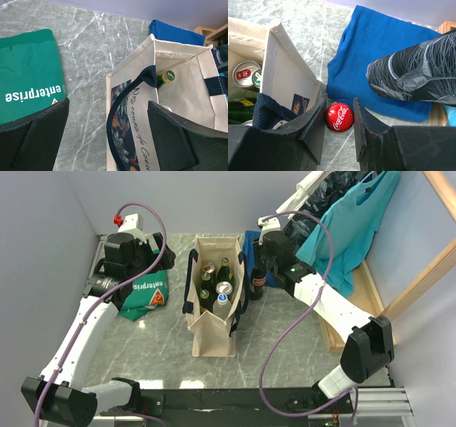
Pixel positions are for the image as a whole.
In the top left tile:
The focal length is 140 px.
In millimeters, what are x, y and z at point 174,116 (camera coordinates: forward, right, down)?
(99, 44, 21)

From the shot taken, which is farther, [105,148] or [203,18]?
[203,18]

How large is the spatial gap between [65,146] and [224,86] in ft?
1.322

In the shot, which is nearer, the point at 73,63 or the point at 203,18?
the point at 73,63

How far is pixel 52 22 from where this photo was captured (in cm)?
45.7

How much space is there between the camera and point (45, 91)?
353 mm

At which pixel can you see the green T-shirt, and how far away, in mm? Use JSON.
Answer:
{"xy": [28, 71], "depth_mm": 346}

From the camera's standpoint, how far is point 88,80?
1.480ft

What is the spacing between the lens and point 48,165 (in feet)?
0.340

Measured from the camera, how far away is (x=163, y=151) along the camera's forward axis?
10.0 cm

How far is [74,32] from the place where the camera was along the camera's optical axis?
0.475 m

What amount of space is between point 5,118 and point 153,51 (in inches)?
13.50

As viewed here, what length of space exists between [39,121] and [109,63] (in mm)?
416

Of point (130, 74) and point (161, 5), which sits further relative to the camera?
point (161, 5)

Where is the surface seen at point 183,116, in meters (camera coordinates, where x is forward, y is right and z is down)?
(0.343, 0.173, 0.074)

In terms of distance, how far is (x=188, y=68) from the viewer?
32.1 cm

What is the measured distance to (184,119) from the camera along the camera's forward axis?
93mm

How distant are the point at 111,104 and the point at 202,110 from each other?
23.0cm

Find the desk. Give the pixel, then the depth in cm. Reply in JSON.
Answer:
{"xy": [89, 43], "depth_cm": 48.5}
